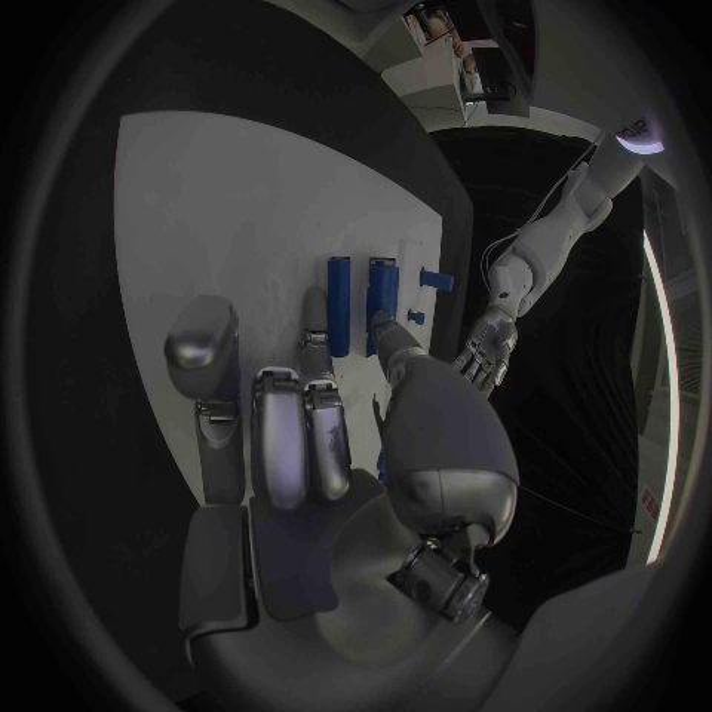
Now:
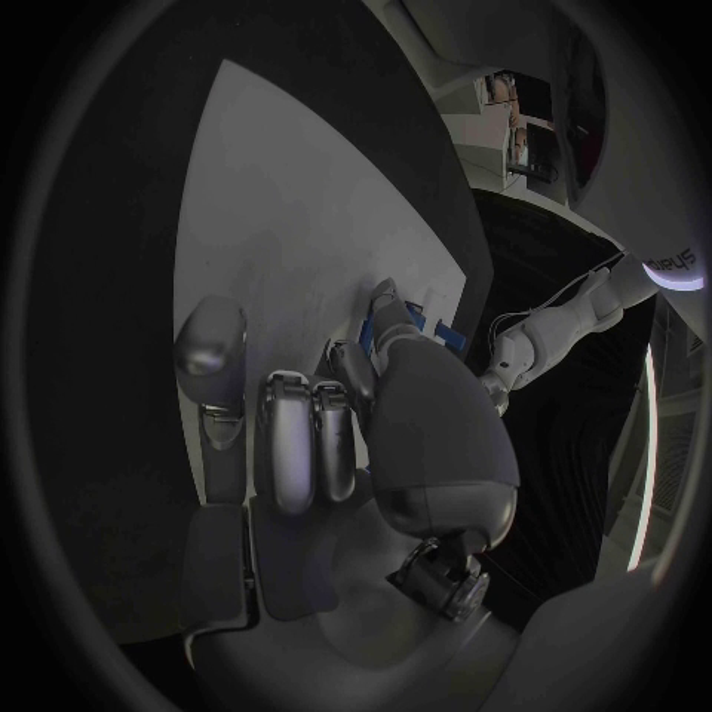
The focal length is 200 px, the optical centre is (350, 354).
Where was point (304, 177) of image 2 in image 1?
[227, 178]
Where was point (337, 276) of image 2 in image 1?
[289, 260]
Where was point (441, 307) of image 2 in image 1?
[419, 255]
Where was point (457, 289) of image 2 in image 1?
[435, 233]
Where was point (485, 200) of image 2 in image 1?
[449, 139]
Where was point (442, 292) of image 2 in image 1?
[418, 239]
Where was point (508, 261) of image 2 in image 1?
[485, 191]
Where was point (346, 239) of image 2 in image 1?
[289, 219]
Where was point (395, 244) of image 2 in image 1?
[347, 205]
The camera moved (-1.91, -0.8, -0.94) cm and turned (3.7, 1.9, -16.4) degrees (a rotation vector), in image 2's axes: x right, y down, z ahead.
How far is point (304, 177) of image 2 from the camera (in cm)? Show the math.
Same point in image 1: (227, 178)
Lens distortion: too large to triangulate
Depth ≈ 8.7 cm
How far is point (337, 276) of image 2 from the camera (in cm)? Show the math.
Same point in image 1: (289, 260)
Lens distortion: too large to triangulate
Depth ≈ 12.6 cm
